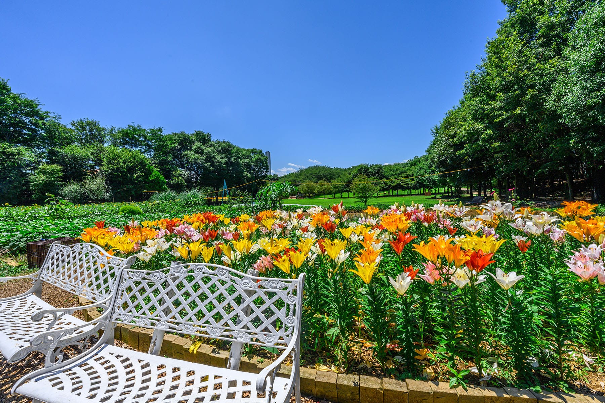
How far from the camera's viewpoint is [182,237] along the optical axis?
264 centimetres

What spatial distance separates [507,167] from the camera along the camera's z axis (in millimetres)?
13523

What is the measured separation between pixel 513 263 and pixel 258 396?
2.03 metres

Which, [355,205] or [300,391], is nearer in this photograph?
[300,391]

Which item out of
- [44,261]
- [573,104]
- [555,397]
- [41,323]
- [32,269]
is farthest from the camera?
[573,104]

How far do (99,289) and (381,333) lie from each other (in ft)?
6.62

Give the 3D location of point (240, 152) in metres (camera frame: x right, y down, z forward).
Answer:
(-9.92, -7.84, 40.09)

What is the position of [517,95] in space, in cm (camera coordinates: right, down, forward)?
(1038, -513, 1215)

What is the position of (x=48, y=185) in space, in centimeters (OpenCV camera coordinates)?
(-2077, -128, 2062)

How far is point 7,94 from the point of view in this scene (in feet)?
78.0

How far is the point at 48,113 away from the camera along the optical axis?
88.2 feet

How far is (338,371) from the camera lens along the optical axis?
1446mm

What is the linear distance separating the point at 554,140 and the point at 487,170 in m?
6.38

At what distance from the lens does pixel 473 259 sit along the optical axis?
45.7 inches

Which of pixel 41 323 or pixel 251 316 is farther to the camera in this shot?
pixel 41 323

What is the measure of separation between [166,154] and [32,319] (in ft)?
128

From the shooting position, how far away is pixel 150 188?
2920cm

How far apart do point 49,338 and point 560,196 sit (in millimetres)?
26889

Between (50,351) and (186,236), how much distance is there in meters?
1.30

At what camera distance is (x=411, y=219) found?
264 cm

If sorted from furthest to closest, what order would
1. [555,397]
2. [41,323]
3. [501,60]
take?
[501,60] → [41,323] → [555,397]

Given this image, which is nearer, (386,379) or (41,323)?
(386,379)

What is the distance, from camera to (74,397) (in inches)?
42.8
